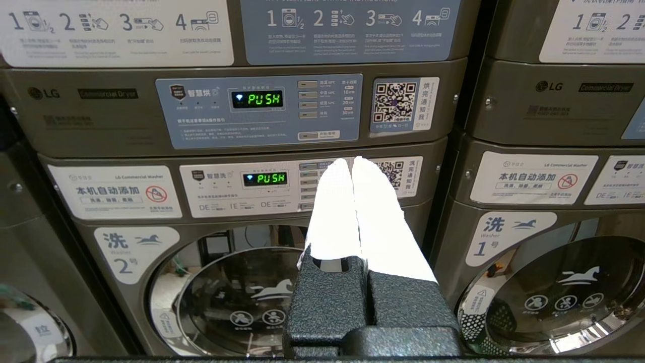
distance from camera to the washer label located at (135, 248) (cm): 59.6
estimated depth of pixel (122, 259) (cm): 61.1
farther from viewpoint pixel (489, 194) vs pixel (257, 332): pixel (257, 332)
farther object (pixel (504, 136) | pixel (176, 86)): pixel (504, 136)
